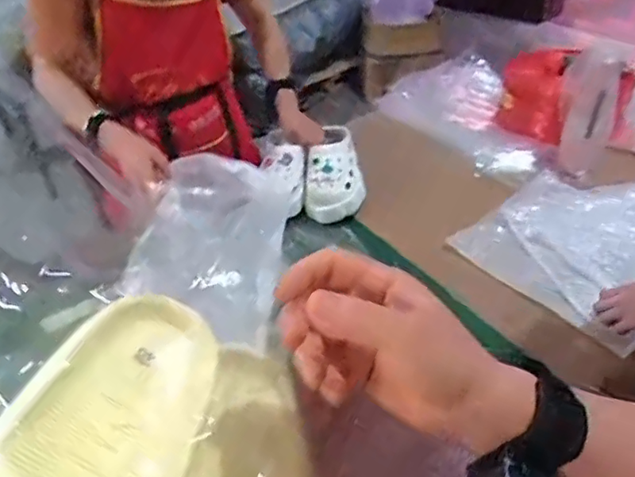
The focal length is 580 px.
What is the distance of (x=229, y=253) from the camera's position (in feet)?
3.111

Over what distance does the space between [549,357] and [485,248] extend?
224 millimetres

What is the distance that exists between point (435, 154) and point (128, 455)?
114.9cm

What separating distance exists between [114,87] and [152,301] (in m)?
0.876

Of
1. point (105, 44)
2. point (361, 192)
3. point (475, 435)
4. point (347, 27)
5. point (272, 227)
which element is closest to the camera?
point (475, 435)

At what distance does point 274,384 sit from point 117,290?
2.146ft

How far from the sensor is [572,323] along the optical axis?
0.951 m

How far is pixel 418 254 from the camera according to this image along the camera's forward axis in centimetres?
172.0

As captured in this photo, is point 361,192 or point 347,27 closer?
point 361,192

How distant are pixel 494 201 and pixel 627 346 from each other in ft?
1.731

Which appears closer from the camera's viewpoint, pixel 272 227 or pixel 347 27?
pixel 272 227

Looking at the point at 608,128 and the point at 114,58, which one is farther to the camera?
the point at 608,128

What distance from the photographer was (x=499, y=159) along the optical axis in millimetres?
1307

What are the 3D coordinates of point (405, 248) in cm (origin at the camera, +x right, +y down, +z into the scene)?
(26.0, 2.8, 172.0)

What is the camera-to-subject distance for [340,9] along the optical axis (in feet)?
7.515

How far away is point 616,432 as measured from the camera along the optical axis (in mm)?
355

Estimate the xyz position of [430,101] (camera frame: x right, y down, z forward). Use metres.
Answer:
(0.266, -0.323, 1.366)

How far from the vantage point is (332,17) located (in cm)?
236.3

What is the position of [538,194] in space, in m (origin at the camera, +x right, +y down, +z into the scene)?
(0.460, -0.092, 1.209)

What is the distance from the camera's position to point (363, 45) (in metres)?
2.427

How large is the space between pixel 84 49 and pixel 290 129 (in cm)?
43.0

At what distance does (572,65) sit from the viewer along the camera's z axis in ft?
4.326

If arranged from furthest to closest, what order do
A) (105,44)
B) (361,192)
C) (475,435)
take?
(361,192)
(105,44)
(475,435)
